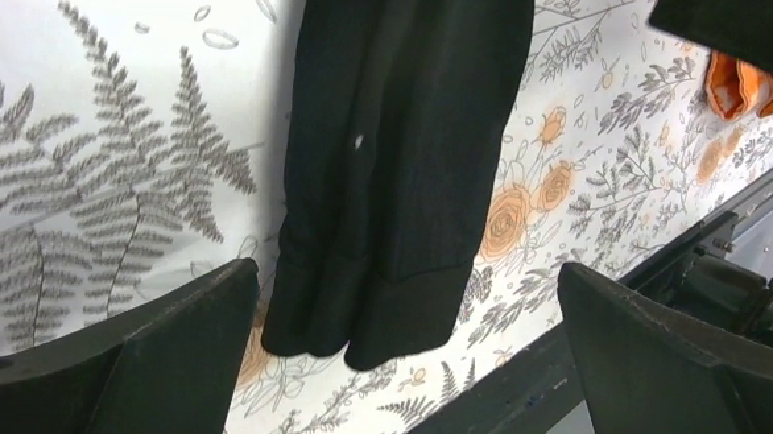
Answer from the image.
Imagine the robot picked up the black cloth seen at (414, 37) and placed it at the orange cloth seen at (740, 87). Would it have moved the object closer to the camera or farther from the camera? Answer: farther
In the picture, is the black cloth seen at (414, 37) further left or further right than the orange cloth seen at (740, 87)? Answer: left
